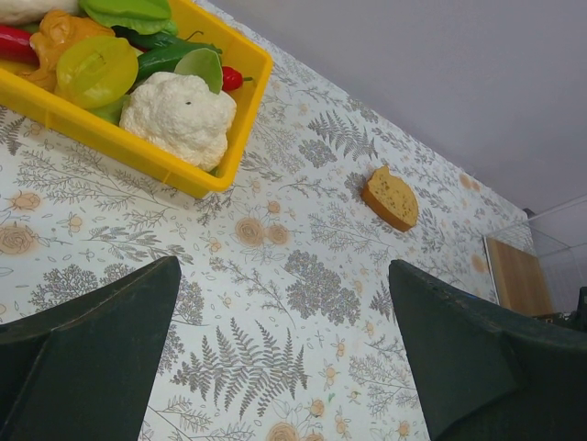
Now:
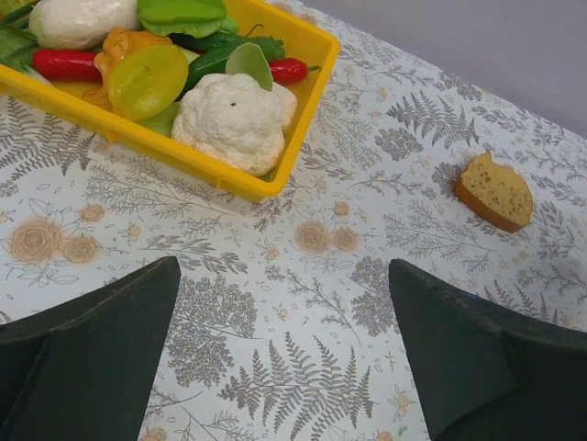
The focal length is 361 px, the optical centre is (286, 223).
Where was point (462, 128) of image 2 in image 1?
[365, 144]
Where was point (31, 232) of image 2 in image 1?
out of view
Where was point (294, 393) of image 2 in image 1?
[241, 373]
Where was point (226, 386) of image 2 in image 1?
[178, 371]
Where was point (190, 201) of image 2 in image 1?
[134, 194]
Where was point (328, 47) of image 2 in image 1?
[263, 62]
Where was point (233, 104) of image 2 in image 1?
[188, 103]
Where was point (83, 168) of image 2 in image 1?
[13, 153]
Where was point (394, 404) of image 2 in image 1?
[324, 376]
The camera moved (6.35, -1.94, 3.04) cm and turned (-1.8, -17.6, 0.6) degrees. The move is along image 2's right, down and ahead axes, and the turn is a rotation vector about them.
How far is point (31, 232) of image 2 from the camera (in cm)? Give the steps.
In image 1: out of view, so can't triangulate
Depth ~ 34.1 cm
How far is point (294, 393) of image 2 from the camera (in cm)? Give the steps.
In image 1: (241, 373)
Lens distortion: small
With the camera's turn undone = (241, 373) rotated by (1.8, 17.6, -0.6) degrees = (354, 361)
Shift in x = 354 - 294 = 60 px
Pixels from centre = 354 - 286 = 68 px
Depth = (focal length * move right - pixels from centre * move ahead) / shift = (361 * 6.35 - 68 * 3.04) / 60 = (2292.35 - 206.72) / 60 = 2085.63 / 60 = 34.8 cm
